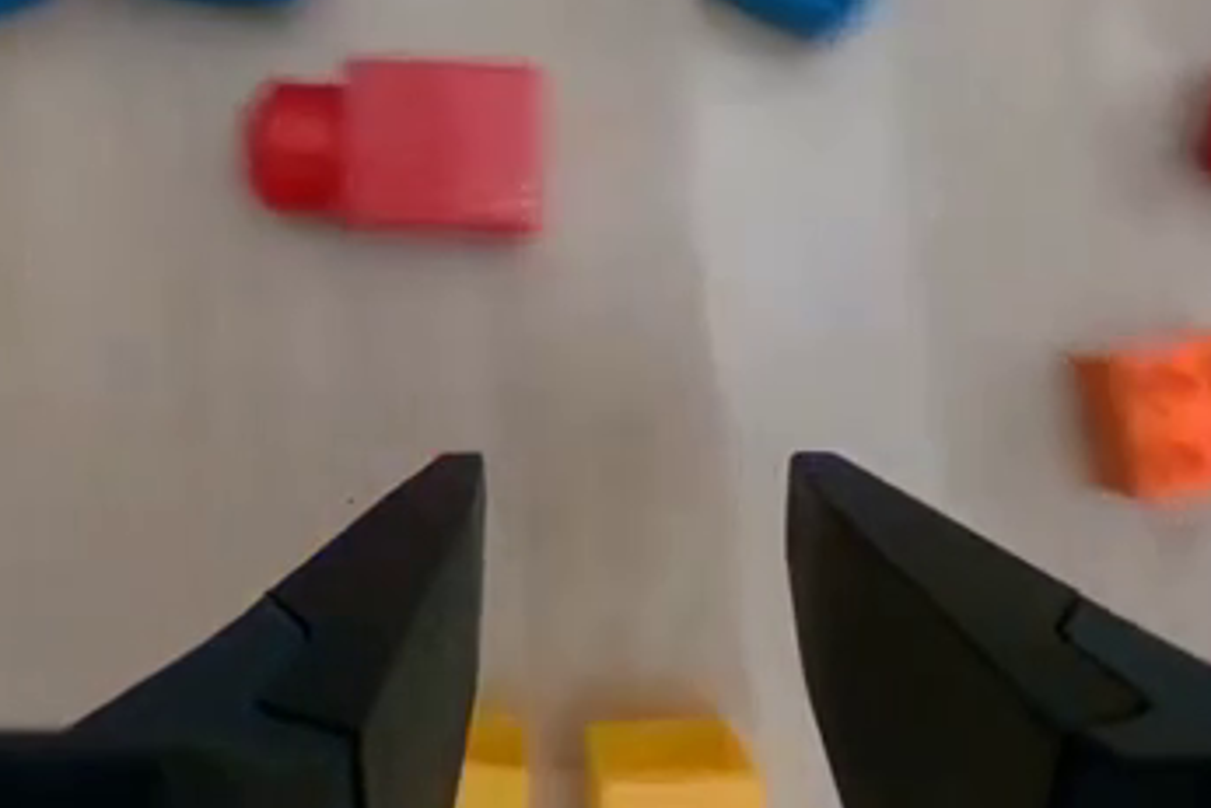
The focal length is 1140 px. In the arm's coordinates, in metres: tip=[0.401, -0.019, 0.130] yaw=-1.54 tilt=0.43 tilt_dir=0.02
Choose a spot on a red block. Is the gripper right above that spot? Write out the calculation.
Red block: pixel (435, 145)
Spot straight below the gripper: (572, 428)
Error right in the image ~ -0.026 m
Error up in the image ~ 0.054 m
Image right, in the arm's axes = (cos(yaw), sin(yaw)) = (cos(-1.54), sin(-1.54)) = (0.031, -1.000)
Image up, in the arm's axes = (-sin(yaw), cos(yaw)) = (1.000, 0.031)
Move = error right * image right + error up * image up = -0.026 * (0.031, -1.000) + 0.054 * (1.000, 0.031) = (0.053, 0.028) m
New position = tip + move = (0.401, -0.019) + (0.053, 0.028) = (0.454, 0.009) m
Distance to move = sqrt(0.053**2 + 0.028**2) = 0.060 m
Lined up (within 0.02 m)? 0.060 >= 0.02, so no
